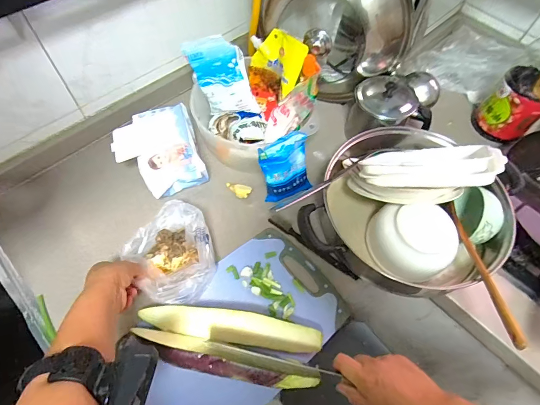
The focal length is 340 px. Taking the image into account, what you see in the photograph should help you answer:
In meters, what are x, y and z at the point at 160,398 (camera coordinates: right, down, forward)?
(-0.156, 0.279, 0.482)

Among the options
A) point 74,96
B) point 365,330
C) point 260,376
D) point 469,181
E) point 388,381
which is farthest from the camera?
point 365,330

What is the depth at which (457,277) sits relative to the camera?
2.007 feet

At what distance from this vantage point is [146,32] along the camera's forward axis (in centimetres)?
67.2

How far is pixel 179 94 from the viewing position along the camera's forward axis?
78.6cm

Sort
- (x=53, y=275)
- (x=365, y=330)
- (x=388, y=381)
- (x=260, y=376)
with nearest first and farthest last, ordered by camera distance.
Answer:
(x=388, y=381) → (x=260, y=376) → (x=53, y=275) → (x=365, y=330)

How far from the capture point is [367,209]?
2.169 ft

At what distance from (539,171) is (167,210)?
777 mm

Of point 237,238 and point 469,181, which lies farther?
point 237,238

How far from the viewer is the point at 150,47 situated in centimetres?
70.0

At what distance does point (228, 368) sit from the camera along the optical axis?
467 mm

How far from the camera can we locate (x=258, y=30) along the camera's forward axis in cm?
74.2

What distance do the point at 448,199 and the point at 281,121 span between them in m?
0.32

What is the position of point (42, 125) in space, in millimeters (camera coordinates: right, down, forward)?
(-430, -145, 640)

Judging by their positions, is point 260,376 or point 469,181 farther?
point 469,181

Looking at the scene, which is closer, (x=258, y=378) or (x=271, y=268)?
(x=258, y=378)

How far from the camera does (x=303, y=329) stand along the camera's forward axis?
1.688 feet

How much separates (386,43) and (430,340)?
0.67 metres

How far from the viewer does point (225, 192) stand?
67.2cm

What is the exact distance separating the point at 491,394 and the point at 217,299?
0.66 metres

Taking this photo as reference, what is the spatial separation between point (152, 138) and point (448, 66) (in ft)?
2.31

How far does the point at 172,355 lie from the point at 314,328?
0.720 ft

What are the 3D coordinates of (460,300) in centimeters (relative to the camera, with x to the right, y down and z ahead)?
(32.4, 16.6, 57.6)
